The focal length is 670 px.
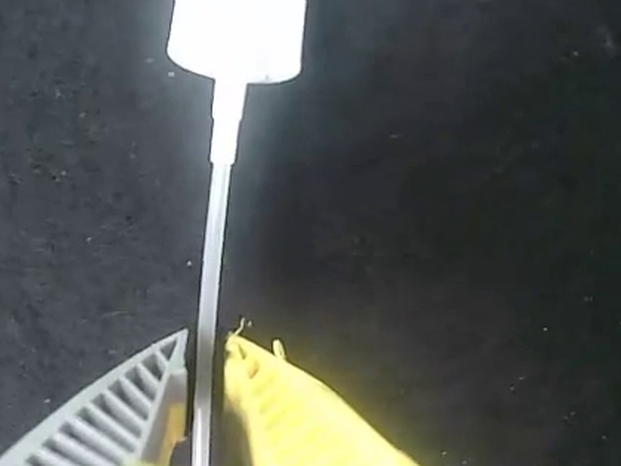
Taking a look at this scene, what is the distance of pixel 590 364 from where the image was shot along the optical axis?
0.448ft

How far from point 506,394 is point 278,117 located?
0.238 ft

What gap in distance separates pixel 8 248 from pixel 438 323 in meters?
0.093

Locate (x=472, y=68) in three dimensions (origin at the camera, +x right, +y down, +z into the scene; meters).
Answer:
(0.030, -0.030, 0.128)

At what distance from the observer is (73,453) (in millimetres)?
92

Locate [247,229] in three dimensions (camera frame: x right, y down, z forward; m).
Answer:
(-0.013, -0.001, 0.137)

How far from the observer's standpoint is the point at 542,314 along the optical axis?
13.5 centimetres

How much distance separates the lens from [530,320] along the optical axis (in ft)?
0.445

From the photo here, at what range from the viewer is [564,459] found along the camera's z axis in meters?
0.141

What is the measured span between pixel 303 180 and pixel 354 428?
0.051 metres

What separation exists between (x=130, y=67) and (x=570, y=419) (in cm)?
11.3

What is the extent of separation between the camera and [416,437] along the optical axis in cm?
14.2

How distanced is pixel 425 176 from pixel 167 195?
0.052 metres

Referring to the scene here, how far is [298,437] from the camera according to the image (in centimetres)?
10.2

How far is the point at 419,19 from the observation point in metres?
0.127

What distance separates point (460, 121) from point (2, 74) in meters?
0.092

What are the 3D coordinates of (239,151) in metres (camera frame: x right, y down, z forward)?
(-0.014, -0.016, 0.134)

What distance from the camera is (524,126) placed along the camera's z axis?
0.424 ft
